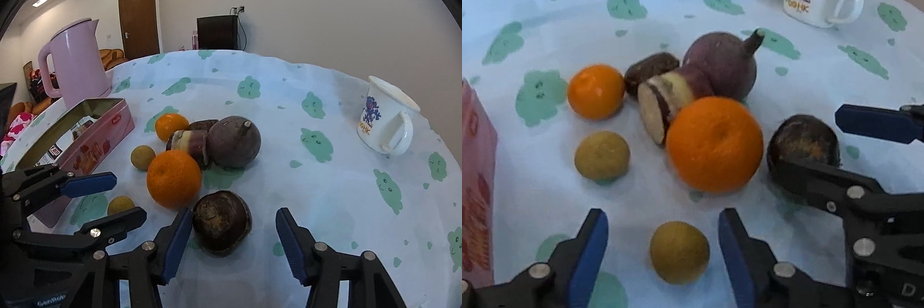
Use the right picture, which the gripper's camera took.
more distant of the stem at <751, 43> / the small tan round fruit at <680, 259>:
The stem.
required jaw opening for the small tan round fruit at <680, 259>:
2.5 centimetres.
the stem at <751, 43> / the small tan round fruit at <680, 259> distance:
12.9 centimetres.
